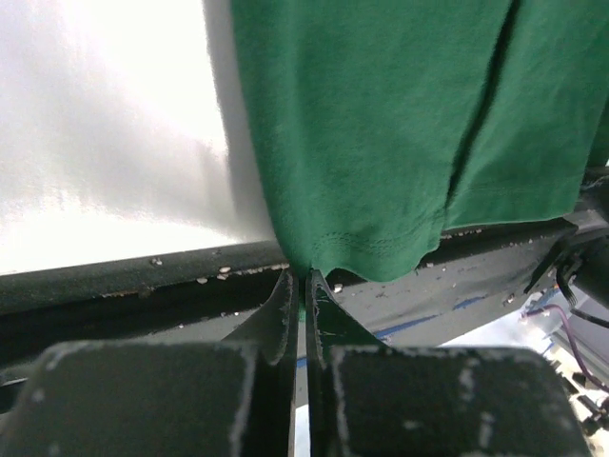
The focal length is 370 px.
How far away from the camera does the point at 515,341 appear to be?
1.768 feet

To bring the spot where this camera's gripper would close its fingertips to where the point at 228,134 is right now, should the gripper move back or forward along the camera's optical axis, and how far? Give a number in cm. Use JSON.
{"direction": "back", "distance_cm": 3.5}

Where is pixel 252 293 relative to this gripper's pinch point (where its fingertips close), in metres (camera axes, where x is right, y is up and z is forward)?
(-0.022, -0.013, 0.026)

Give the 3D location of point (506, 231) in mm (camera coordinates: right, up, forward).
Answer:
(163, -4, 299)

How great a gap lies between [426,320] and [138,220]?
0.242 meters

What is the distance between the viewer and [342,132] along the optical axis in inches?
4.81

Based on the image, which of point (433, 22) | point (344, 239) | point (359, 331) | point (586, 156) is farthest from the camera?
point (586, 156)

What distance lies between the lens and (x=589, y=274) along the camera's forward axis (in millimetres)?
402

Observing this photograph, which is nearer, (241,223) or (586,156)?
(241,223)

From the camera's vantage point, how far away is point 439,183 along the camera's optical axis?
0.163 meters

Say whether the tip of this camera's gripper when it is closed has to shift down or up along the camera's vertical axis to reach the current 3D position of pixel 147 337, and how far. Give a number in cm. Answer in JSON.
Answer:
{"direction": "down", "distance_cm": 2.7}

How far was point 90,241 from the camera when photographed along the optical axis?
0.111 meters

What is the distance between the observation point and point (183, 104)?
3.98 inches

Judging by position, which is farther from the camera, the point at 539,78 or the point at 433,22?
the point at 539,78

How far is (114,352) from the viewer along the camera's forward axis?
0.116ft

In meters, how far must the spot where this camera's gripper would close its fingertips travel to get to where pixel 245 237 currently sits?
0.025

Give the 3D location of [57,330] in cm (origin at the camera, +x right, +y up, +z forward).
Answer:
(-9.0, -3.8, 13.5)

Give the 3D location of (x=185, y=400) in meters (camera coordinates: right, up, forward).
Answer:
(-0.010, -0.015, 0.032)

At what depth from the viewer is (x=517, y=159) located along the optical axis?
188mm

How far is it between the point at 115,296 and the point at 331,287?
10.2cm

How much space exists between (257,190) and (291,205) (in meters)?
0.014

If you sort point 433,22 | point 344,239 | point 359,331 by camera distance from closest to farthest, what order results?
point 359,331 < point 433,22 < point 344,239

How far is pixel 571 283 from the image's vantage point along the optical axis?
427 mm

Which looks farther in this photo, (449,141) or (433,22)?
(449,141)

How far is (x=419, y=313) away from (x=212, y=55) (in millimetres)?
236

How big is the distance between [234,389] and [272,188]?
98mm

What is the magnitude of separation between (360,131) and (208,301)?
0.320 ft
